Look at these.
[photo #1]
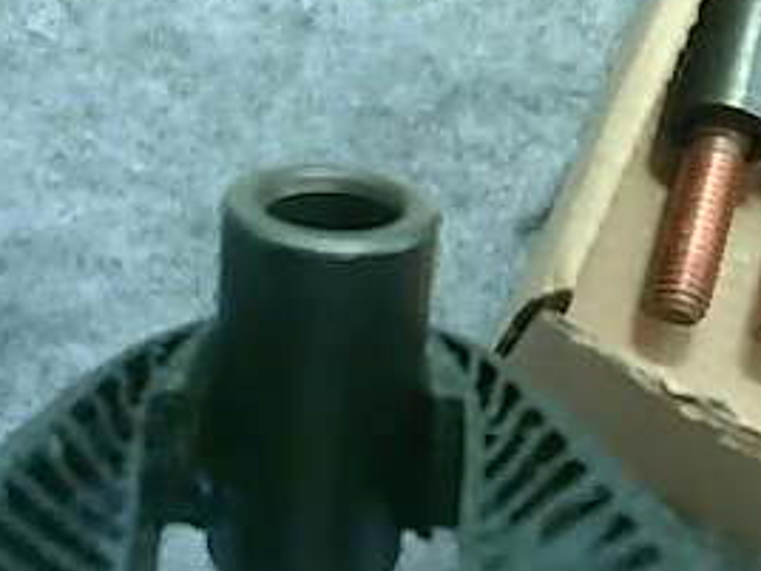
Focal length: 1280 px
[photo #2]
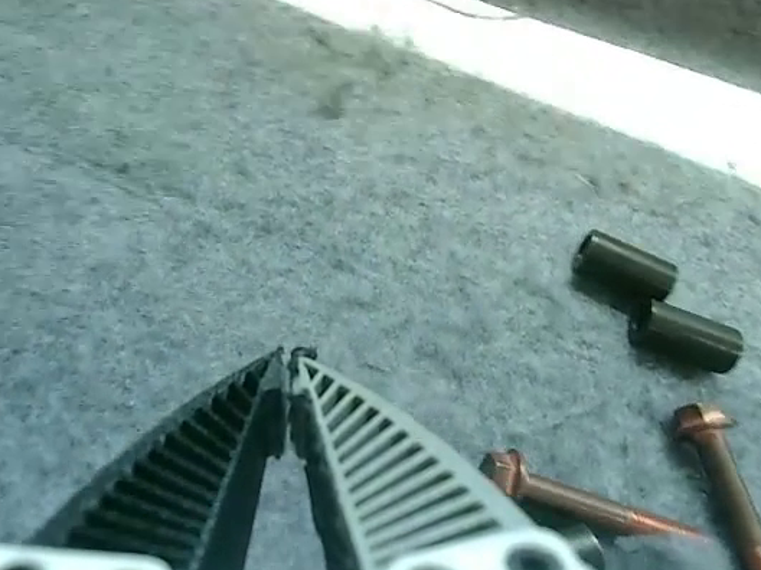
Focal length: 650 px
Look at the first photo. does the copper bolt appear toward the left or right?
Right.
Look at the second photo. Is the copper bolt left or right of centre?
Right.
